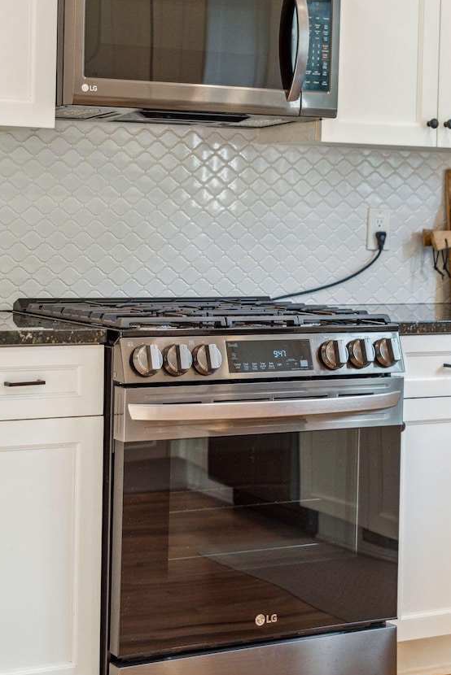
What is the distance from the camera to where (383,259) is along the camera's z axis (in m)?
3.06

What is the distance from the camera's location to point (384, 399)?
7.46ft

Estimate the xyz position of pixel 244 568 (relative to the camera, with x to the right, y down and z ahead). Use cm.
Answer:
(4, 54, 214)

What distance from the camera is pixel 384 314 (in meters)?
2.42

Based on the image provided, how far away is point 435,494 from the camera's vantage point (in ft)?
8.14

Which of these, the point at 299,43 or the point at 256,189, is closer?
the point at 299,43

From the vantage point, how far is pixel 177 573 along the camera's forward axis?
2.06 metres

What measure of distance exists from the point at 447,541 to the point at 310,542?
1.63ft

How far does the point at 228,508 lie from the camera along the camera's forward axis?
2.11 metres

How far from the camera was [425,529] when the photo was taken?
8.10 feet

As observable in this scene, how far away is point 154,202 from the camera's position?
271 centimetres

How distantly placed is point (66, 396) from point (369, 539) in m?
0.85

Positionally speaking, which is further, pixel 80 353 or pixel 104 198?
pixel 104 198

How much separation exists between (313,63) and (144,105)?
518 millimetres

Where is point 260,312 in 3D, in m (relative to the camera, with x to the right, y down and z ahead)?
(0.09, -0.06, 2.32)

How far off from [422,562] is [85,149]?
4.88 ft

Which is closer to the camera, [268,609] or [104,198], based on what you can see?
[268,609]

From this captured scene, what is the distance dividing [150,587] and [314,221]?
1.39m

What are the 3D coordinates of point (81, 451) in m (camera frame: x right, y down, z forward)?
(-0.32, 0.25, 2.04)

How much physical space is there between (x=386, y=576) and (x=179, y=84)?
1364 millimetres

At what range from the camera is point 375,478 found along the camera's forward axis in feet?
7.52
